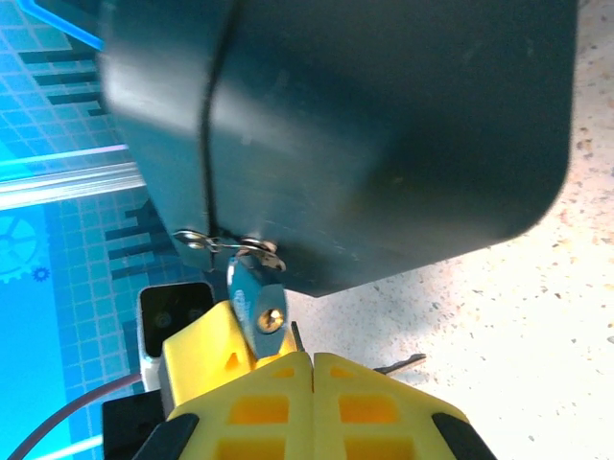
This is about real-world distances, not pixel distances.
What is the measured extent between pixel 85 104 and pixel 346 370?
2.283 ft

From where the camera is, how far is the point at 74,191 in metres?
0.77

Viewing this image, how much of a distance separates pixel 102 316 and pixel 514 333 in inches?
29.65

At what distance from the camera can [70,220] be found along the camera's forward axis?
0.76m

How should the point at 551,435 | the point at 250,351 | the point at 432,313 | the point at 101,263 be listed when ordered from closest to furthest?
the point at 250,351 < the point at 551,435 < the point at 432,313 < the point at 101,263

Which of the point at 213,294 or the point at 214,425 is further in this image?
the point at 213,294

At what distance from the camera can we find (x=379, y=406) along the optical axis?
72mm

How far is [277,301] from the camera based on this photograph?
0.394 ft

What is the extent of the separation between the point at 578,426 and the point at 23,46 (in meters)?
0.68

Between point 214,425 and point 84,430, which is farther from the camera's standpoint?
point 84,430

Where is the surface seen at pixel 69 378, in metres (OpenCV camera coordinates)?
(-0.436, 0.263, 0.678)

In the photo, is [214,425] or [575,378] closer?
[214,425]

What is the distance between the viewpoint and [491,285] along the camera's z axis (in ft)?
0.55

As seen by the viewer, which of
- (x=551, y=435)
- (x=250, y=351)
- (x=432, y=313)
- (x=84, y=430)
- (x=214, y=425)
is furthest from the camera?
(x=84, y=430)

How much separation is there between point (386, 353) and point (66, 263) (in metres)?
0.70

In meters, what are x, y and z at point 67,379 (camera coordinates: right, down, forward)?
(-0.438, 0.266, 0.677)

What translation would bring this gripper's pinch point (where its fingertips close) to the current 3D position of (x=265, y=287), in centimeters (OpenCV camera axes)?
(-1.5, -1.8, 2.3)

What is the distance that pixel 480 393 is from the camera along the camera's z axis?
191 mm

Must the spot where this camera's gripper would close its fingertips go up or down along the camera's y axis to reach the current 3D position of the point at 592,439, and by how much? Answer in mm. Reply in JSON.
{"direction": "down", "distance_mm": 40}

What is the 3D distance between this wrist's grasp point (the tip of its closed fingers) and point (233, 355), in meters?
0.04

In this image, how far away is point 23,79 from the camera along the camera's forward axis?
0.54m

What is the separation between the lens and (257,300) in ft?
0.38

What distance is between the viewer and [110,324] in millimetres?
721

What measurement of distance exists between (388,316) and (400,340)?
0.02 metres

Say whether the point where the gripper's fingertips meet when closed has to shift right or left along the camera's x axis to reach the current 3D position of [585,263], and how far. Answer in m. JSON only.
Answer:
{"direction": "right", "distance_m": 0.090}

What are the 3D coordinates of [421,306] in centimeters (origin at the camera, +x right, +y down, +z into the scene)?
(6.9, 4.4, 22.8)

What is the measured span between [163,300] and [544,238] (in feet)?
0.61
